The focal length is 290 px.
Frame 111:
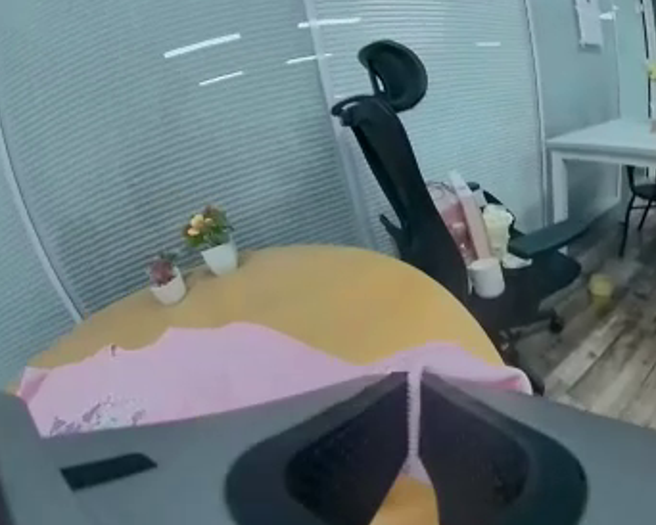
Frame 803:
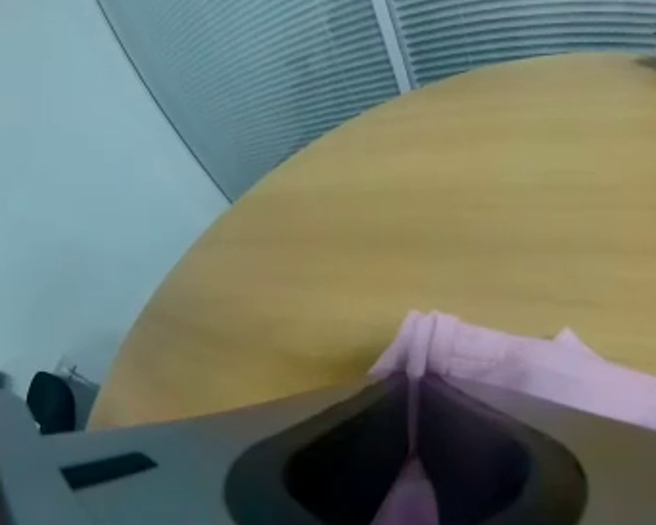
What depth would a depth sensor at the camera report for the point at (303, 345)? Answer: 162 mm
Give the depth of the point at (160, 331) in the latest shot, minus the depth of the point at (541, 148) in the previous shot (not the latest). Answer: -959 mm
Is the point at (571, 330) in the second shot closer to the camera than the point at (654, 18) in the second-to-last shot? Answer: yes
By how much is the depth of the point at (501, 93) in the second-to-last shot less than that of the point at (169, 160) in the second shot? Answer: 252 mm
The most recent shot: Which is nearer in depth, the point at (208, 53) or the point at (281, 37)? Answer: the point at (281, 37)
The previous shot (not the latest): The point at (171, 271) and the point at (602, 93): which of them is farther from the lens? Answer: the point at (602, 93)
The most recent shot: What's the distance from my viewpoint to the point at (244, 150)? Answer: 1144 mm
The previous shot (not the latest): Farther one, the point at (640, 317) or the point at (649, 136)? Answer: the point at (640, 317)
